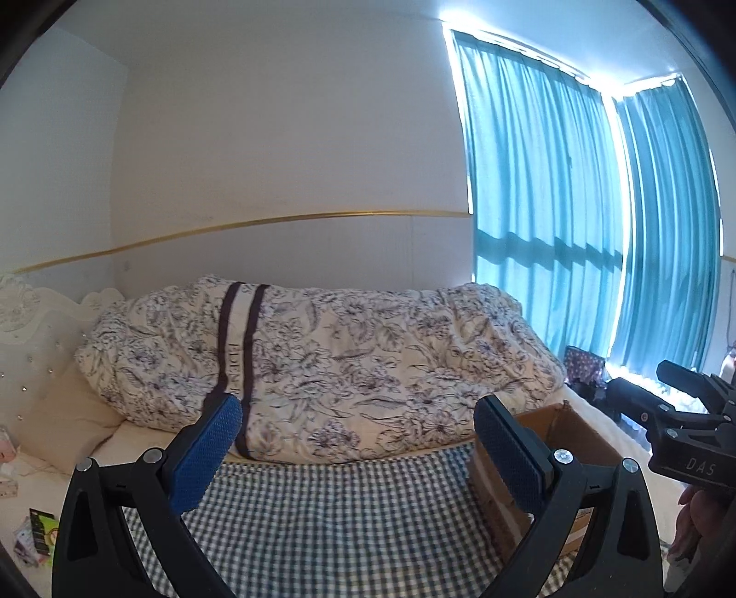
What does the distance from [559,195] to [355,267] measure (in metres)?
1.402

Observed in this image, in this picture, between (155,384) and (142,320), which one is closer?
(155,384)

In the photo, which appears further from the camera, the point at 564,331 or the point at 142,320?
the point at 564,331

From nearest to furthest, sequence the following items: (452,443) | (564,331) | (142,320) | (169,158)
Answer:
(452,443)
(142,320)
(169,158)
(564,331)

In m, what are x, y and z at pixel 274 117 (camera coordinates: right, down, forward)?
(-0.412, -0.989, 1.123)

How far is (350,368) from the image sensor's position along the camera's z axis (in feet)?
2.657

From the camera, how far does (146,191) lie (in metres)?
1.156

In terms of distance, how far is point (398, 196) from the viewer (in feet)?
4.174

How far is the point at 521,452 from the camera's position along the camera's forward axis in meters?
0.072

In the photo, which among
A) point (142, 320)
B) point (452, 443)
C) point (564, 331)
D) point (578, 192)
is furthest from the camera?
point (564, 331)

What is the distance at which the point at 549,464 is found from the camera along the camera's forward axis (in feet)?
0.205

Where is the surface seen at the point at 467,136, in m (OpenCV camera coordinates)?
(0.601, -0.970, 1.233)

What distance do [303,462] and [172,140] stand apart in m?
1.659

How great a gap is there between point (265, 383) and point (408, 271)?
34.76 inches

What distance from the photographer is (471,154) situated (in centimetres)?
126.4

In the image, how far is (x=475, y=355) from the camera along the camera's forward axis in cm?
74.5

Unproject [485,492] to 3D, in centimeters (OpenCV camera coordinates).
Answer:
(23.0, 31.6, 39.6)

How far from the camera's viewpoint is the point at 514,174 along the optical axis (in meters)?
1.322

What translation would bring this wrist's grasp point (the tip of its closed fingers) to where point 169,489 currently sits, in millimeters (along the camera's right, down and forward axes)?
(-54, 15, -74)

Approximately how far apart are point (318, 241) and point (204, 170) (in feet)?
2.397

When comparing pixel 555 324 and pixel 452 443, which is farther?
pixel 555 324

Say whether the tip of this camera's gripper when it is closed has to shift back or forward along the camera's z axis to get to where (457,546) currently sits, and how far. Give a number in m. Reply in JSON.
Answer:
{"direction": "forward", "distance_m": 0.222}

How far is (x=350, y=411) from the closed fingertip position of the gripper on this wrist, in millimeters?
568

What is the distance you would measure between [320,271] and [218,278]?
504 mm

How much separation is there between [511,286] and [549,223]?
493mm

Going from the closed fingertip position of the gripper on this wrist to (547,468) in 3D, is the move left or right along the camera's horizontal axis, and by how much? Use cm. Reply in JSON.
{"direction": "right", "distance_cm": 5.7}

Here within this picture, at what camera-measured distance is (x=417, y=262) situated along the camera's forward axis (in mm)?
1359
